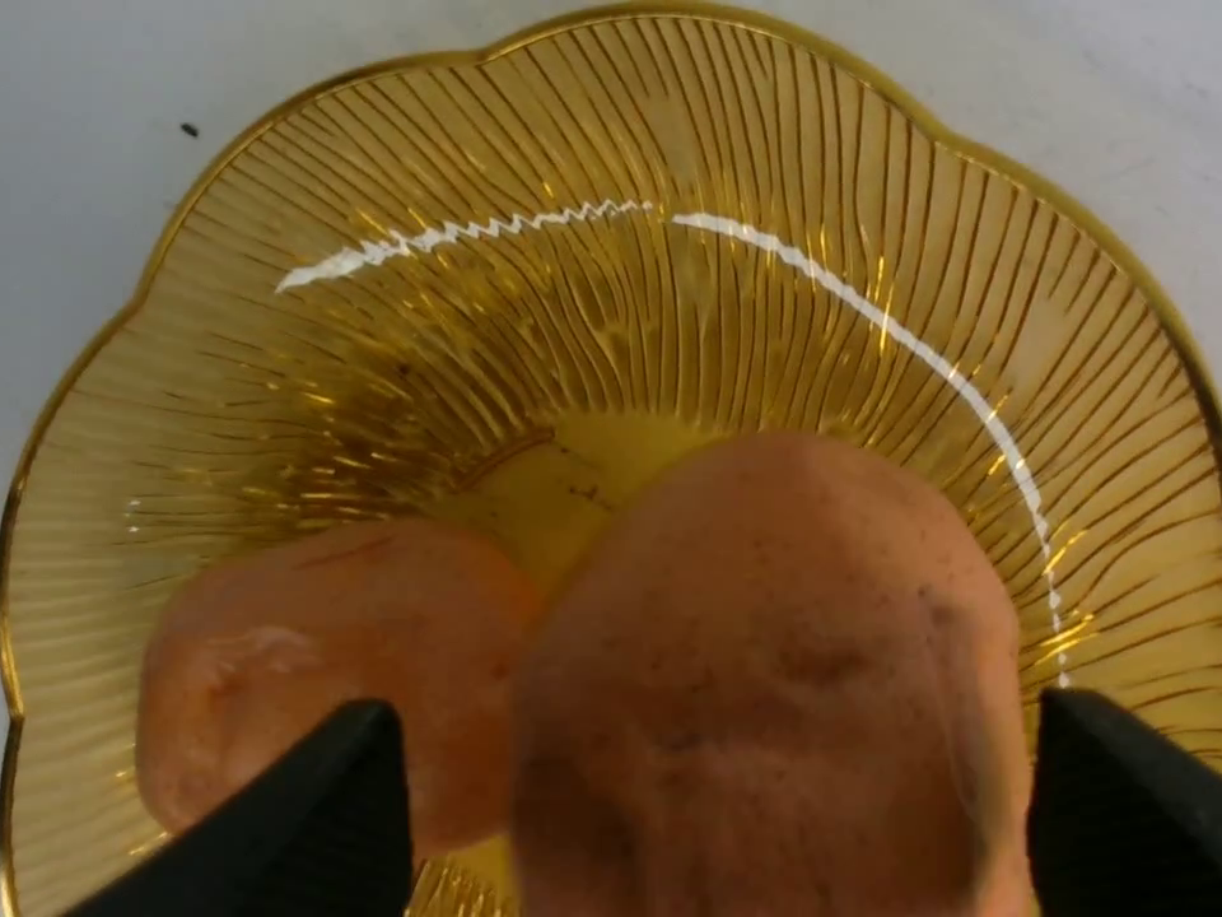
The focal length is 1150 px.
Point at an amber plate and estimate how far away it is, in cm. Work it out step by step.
Position in the image: (586, 246)
Endpoints: (12, 491), (1208, 378)
Apparent size = √((1208 - 12)² + (491 - 378)²) = 1201 px
Physical size ≈ 22.1 cm
Distance from the camera = focal length · physical size / apparent size = 1150 · 22.1 / 1201 = 21.2 cm
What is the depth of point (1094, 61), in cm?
22.5
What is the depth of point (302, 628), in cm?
19.9
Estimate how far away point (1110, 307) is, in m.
0.190
